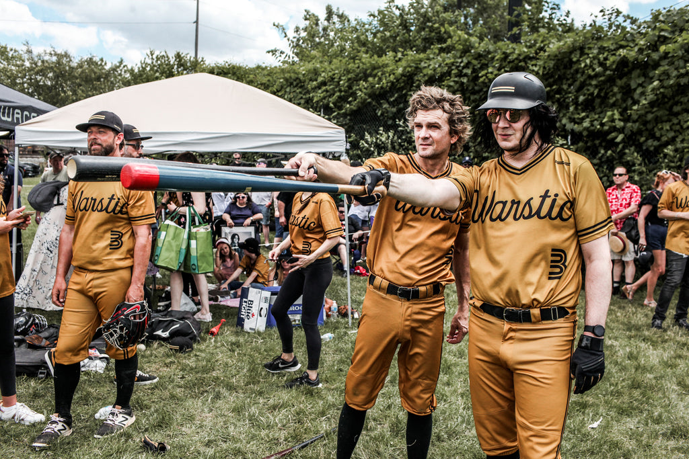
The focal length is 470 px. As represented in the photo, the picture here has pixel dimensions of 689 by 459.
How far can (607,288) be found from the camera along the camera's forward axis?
2115 mm

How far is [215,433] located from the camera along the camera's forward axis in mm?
3584

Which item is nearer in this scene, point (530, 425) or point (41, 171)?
point (530, 425)

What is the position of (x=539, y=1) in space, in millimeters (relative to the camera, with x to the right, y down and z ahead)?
(4471, -5251, 10875)

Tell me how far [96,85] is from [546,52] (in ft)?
167

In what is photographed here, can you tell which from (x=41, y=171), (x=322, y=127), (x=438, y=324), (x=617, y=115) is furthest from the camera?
(x=41, y=171)

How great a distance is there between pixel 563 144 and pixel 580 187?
7.71m

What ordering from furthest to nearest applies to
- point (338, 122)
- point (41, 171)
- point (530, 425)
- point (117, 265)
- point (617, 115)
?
point (41, 171) → point (338, 122) → point (617, 115) → point (117, 265) → point (530, 425)

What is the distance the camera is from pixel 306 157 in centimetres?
216

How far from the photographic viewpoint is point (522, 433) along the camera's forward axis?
2.08 m

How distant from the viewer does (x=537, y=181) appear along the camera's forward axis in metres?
2.19

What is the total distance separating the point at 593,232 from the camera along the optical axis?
2111mm

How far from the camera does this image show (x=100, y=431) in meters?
3.49

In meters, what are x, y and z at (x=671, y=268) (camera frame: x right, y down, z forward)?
(4.30, 0.51, 6.23)

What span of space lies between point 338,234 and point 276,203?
13.4 ft

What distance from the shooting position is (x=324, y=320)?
6387 millimetres

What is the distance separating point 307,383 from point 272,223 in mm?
9577

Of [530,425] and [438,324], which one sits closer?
[530,425]

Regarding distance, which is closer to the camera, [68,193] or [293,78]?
[68,193]

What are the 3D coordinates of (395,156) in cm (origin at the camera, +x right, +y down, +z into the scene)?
(30, -43, 276)

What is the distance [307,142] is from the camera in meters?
6.79

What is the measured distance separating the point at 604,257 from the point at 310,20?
3295 cm

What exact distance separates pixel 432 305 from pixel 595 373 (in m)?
0.88
